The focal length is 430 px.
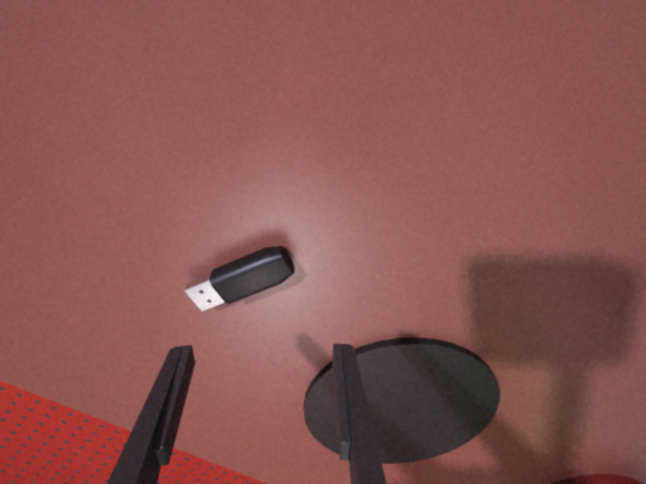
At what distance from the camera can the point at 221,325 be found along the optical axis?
18.7cm

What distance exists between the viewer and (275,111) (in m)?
0.135

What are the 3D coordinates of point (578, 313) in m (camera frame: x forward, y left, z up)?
(0.187, -0.110, -0.031)

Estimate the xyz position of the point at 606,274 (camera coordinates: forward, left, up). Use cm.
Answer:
(17.5, -11.4, -1.3)

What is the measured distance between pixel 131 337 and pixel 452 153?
152 millimetres

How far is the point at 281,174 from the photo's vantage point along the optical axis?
147 mm

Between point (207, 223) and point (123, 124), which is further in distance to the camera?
point (207, 223)

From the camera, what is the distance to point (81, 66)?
12.6 cm

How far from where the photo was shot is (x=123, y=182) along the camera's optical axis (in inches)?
5.81

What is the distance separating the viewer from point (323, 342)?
194 mm

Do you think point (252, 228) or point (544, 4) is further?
point (252, 228)

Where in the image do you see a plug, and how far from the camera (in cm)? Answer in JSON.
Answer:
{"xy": [241, 277], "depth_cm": 16.0}

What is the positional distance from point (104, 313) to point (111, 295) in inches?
0.44

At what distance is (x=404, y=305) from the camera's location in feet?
0.599

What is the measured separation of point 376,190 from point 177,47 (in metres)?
0.076

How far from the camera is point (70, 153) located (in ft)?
0.463

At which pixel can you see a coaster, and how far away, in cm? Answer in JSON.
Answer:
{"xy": [411, 398], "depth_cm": 21.2}

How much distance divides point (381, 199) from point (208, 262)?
0.070m
